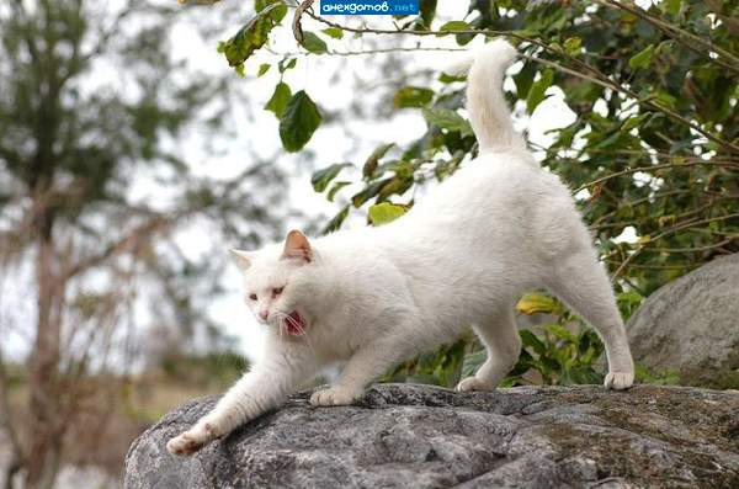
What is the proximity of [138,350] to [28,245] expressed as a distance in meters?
1.56

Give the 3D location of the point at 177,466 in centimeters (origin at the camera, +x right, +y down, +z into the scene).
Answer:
(-53, 61, 272)

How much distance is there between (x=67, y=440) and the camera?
31.0ft

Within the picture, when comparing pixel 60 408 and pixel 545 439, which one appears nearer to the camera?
pixel 545 439

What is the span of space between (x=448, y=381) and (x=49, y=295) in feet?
16.8

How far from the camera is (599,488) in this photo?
7.55 feet

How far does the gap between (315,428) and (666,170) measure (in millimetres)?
2016

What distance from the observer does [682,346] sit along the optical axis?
3705mm

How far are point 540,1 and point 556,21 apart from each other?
38cm

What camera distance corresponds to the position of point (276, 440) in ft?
8.33

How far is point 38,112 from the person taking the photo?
10297mm

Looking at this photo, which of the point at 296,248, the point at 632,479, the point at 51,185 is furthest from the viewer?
the point at 51,185

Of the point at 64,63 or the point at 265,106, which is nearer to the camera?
the point at 265,106

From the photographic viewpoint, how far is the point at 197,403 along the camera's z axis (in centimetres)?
303

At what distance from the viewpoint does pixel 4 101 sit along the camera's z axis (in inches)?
403

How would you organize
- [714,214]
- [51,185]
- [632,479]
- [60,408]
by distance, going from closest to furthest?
[632,479], [714,214], [60,408], [51,185]

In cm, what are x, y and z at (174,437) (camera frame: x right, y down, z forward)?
(-53, 53, 271)

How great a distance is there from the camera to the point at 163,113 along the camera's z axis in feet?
33.1

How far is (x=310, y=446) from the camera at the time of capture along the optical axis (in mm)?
2496

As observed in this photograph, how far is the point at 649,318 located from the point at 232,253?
1720 millimetres

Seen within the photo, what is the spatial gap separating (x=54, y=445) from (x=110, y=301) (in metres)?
1.39

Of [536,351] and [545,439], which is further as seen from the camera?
[536,351]

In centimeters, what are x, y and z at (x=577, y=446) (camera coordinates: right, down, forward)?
(51, 50, 245)
